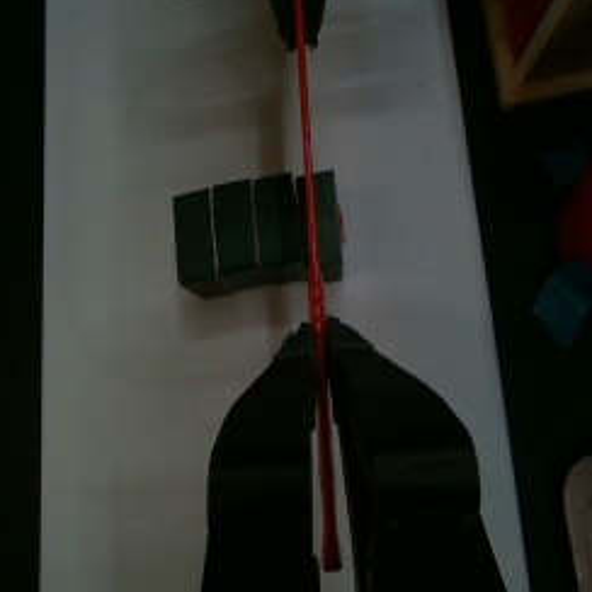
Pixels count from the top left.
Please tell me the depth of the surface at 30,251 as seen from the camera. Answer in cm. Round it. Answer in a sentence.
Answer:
The picture puts the surface at 30,251 at a depth of 22 cm.
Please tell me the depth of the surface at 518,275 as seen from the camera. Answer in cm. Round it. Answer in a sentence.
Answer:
The picture puts the surface at 518,275 at a depth of 19 cm.
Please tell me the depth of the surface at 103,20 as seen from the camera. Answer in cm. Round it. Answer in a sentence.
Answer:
The picture puts the surface at 103,20 at a depth of 23 cm.
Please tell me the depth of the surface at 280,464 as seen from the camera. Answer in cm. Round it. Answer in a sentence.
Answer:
The picture puts the surface at 280,464 at a depth of 7 cm.
